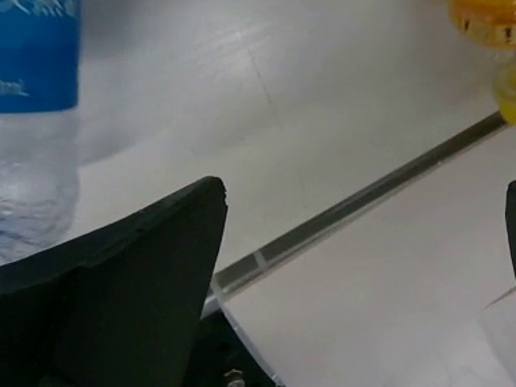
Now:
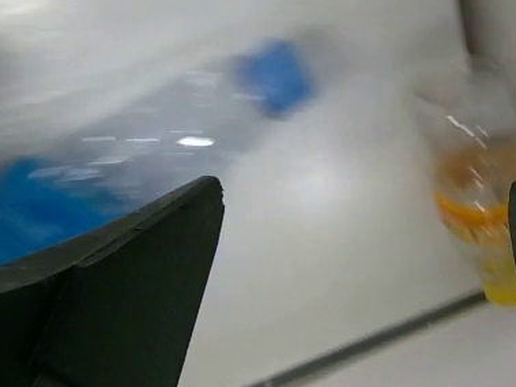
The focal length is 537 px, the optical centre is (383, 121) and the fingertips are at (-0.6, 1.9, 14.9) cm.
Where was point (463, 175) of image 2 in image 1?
out of view
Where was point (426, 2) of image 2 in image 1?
out of view
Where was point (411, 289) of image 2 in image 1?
[416, 121]
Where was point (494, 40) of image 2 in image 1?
out of view
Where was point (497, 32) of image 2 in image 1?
out of view
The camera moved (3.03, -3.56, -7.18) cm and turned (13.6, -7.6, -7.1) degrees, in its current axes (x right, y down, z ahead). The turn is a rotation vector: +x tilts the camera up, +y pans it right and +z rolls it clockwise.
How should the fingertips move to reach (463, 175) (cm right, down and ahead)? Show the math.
In image 1: out of view, so can't triangulate
Depth by eye ~ 28.2 cm
Right of the camera = (x - centre x) * depth / focal length = (463 - 383) * 28.2 / 537 = 4.2 cm
Down from the camera = (y - centre y) * depth / focal length = (175 - 121) * 28.2 / 537 = 2.8 cm
From the fingertips = (right, down, depth) - fingertips = (4.2, 2.8, 28.2) - (-0.6, 1.9, 14.9) = (4.8, 0.9, 13.3) cm
Between the fingers? no
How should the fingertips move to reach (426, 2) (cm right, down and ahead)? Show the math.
In image 1: out of view, so can't triangulate
Depth by eye ~ 28.5 cm
Right of the camera = (x - centre x) * depth / focal length = (426 - 383) * 28.5 / 537 = 2.3 cm
Down from the camera = (y - centre y) * depth / focal length = (2 - 121) * 28.5 / 537 = -6.3 cm
From the fingertips = (right, down, depth) - fingertips = (2.3, -6.3, 28.5) - (-0.6, 1.9, 14.9) = (2.9, -8.2, 13.6) cm
Between the fingers? no
